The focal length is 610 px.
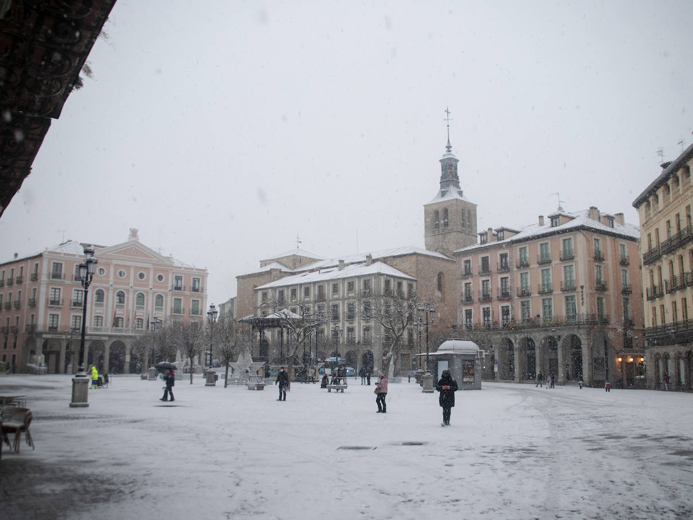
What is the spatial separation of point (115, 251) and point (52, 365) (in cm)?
1256

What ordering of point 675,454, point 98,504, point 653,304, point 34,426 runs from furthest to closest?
1. point 653,304
2. point 34,426
3. point 675,454
4. point 98,504

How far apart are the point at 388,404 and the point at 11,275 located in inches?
2182

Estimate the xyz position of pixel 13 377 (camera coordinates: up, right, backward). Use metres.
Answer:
(-8.70, -24.64, -45.92)

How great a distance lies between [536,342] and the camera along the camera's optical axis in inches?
1886

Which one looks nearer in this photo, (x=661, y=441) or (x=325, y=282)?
(x=661, y=441)

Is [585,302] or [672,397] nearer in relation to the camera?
[672,397]

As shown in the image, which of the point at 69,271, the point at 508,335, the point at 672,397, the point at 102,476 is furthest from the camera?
the point at 69,271

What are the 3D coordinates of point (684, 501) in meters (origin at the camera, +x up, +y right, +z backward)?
(-2.76, 3.86, -6.89)

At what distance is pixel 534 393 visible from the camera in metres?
31.1

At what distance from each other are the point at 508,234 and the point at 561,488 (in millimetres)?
48411

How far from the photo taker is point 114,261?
206 feet

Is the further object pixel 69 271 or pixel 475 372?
pixel 69 271

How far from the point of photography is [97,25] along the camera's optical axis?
21.5 feet

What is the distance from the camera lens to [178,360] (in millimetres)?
46819

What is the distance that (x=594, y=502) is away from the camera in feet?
22.7

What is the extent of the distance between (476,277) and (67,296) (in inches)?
1550

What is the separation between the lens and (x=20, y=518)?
6.02 m

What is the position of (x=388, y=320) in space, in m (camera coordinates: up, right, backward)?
(-4.58, 3.16, -46.31)

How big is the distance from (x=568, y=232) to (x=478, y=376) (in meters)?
19.5

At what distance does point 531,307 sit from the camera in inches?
1957

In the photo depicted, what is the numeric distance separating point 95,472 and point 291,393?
2051cm

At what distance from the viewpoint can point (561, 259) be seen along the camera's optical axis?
47763 mm
